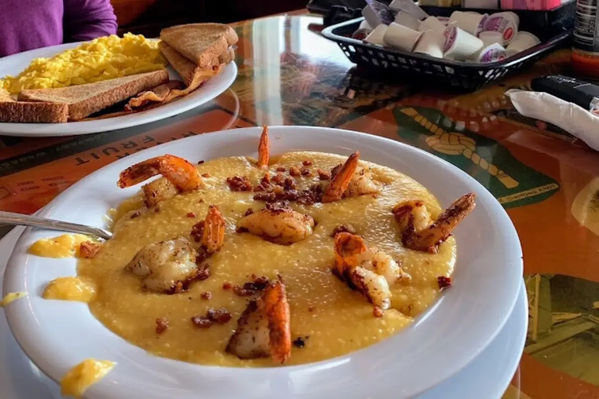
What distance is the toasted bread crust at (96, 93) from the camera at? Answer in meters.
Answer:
0.703 meters
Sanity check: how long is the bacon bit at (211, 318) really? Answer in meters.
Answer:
0.021 meters
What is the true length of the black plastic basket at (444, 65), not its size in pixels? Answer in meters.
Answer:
0.212 meters
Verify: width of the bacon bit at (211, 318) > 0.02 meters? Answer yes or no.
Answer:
no
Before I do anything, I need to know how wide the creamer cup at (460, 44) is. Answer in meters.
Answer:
0.031 meters
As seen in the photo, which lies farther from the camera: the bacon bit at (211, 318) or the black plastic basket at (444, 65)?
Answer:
the black plastic basket
